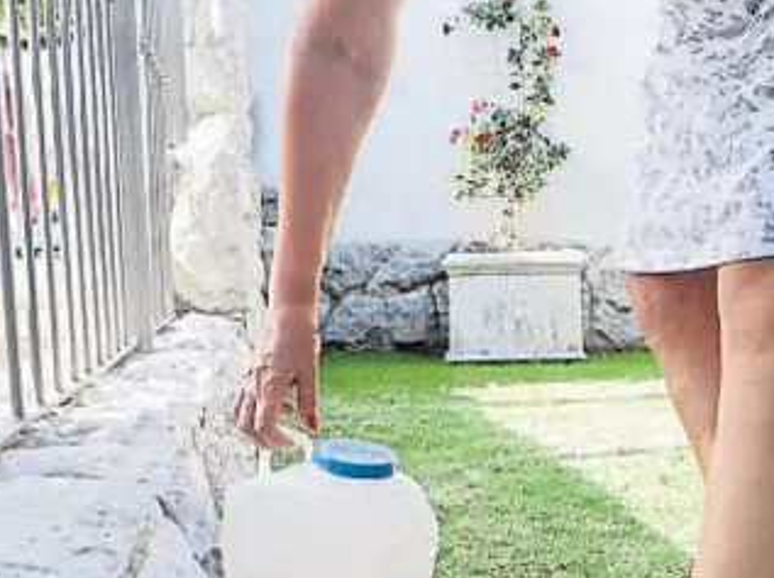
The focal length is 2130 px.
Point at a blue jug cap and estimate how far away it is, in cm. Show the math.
Pixel: (355, 459)
Edge pixels: (313, 454), (396, 464)
Size in the image = sqrt((396 - 313)^2 + (464 - 454)^2) = 84 px
True size: about 8.4 cm
Depth = focal length * true size / size in the image = 2130 * 8.4 / 84 = 213.0 cm
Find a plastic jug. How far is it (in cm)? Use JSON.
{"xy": [333, 574], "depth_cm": 215.1}
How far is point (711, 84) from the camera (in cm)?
199.0
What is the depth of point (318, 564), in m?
2.155
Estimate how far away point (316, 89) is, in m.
1.956
